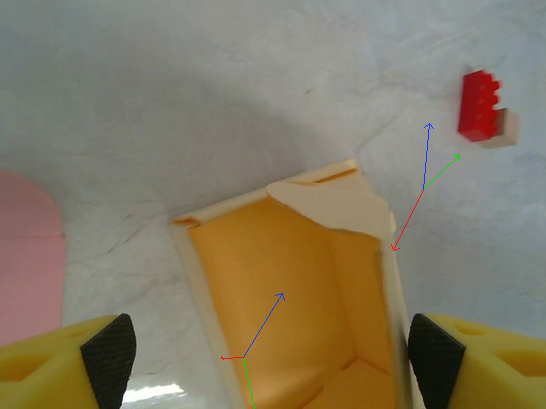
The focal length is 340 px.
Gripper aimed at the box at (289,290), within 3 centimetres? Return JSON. {"answer": false}
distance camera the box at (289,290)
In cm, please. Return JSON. {"answer_cm": 21.8}
